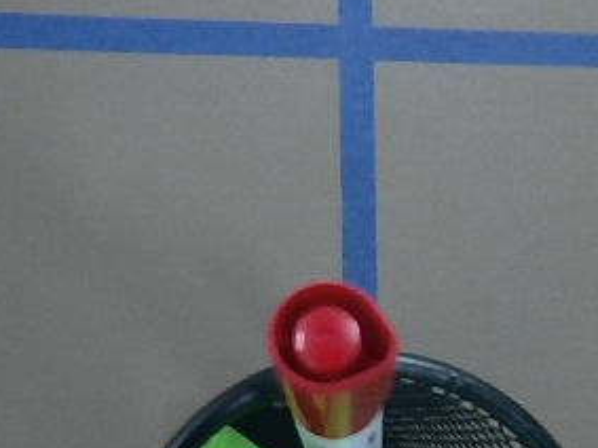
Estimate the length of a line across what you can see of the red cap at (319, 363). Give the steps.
Actual size ≈ 1.7 cm
Edge pixels: (281, 383), (392, 328)
Size in pixels = √((392 − 281)² + (383 − 328)²) = 124 px
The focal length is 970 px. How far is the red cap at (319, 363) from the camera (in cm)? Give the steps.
Depth = focal length × actual size ÷ size in pixels = 970 × 1.7 ÷ 124 = 13.3 cm
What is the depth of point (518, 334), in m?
0.277
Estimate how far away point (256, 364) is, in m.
0.269
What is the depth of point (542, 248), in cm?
28.0
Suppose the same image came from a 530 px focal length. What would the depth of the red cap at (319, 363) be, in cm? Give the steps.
Depth = focal length × actual size ÷ size in pixels = 530 × 1.7 ÷ 124 = 7.3 cm
